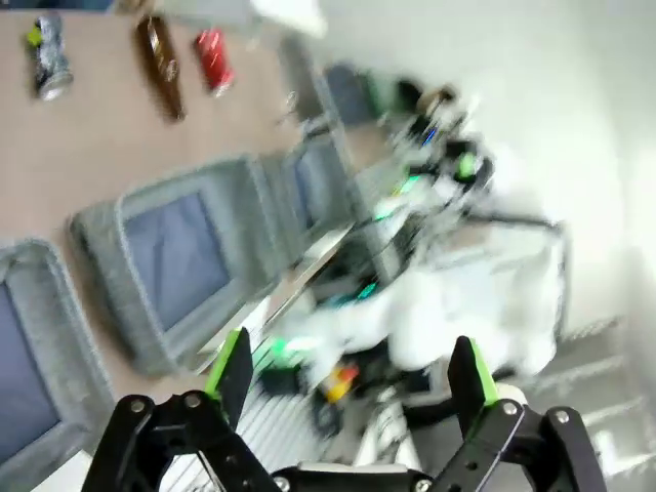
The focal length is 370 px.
Prompt: From where the camera is, is the red can the more distant one compared to the surface at column 46, row 327? (Y/N)
Response: Y

Prompt: depth of the surface at column 228, row 194
A rough figure will do.
Response: 0.6 m

Prompt: From where this photo was taken, how far away is the surface at column 606, row 172? A rough figure will do.
Response: 2.6 m

